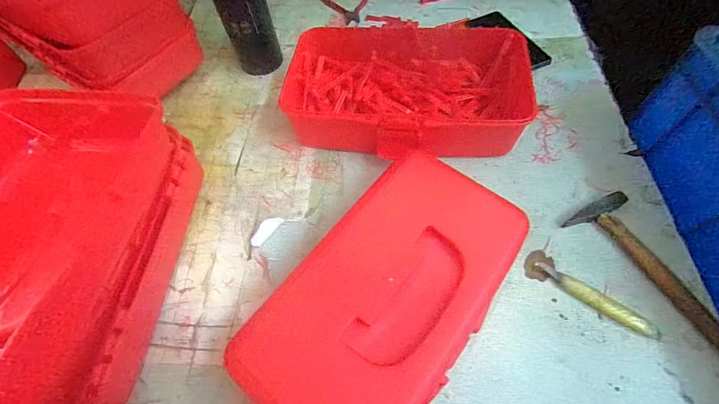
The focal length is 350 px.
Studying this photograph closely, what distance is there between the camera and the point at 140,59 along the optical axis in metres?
0.533

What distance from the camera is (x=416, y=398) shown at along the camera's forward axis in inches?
12.50

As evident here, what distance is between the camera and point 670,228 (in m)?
0.450

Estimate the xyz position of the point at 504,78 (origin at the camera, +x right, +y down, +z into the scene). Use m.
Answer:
(0.228, -0.195, 0.547)

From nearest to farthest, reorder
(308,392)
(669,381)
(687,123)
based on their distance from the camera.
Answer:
(308,392), (669,381), (687,123)

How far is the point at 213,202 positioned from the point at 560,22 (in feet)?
2.329

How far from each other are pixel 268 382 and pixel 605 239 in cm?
43.0

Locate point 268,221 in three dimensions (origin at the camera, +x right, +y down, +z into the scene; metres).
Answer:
(-0.127, 0.027, 0.483)

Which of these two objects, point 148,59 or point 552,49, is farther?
point 552,49

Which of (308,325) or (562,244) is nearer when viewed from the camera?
(308,325)

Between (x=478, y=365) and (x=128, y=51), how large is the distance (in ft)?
2.092

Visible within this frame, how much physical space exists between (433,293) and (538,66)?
48.6cm

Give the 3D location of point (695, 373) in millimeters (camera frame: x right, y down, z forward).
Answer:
(354, 181, 366)

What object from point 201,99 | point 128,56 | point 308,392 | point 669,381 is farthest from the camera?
point 201,99

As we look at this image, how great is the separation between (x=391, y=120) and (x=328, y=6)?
437 millimetres

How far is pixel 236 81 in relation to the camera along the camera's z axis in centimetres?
64.7

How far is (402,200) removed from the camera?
40.5 cm

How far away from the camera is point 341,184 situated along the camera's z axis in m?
0.520

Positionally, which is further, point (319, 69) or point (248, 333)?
point (319, 69)

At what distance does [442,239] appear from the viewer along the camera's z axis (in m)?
0.380

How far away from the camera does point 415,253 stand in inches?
14.67

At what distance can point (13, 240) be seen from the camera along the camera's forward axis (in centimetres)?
37.5

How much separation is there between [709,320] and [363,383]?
38.8cm
